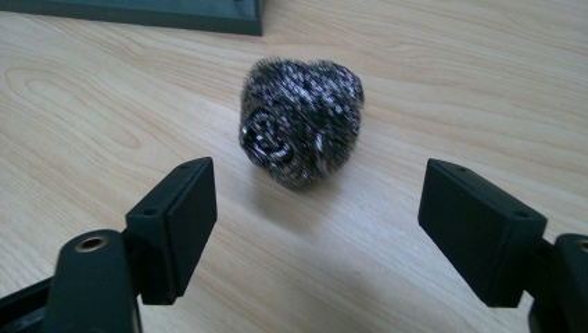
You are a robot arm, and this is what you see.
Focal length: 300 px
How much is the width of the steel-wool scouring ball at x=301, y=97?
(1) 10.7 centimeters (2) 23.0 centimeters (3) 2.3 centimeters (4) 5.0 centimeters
4
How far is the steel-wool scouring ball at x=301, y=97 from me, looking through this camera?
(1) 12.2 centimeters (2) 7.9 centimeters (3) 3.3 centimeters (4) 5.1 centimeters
1
